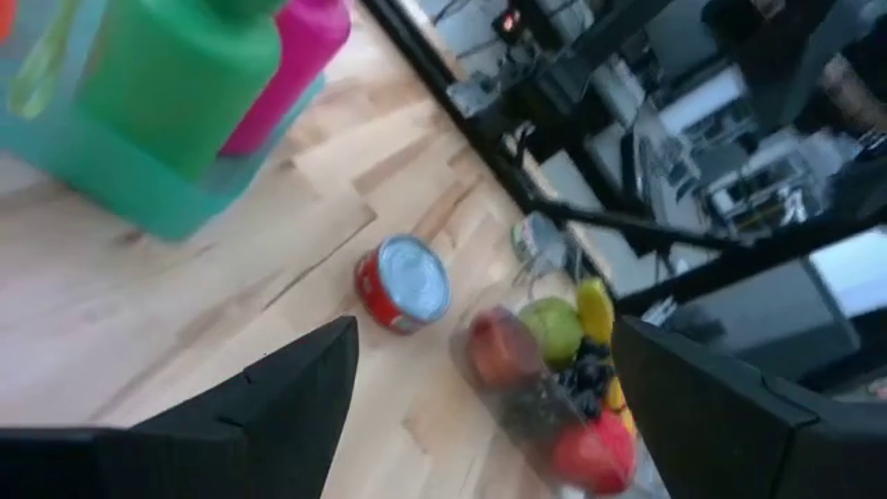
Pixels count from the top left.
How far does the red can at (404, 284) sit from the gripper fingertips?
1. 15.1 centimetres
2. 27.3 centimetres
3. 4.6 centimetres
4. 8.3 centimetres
2. 27.3 centimetres
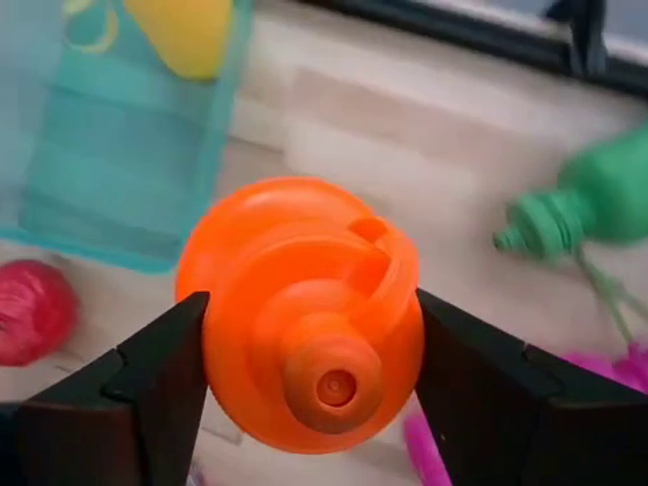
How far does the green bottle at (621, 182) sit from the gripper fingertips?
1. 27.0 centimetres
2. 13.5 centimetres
1. 27.0 centimetres
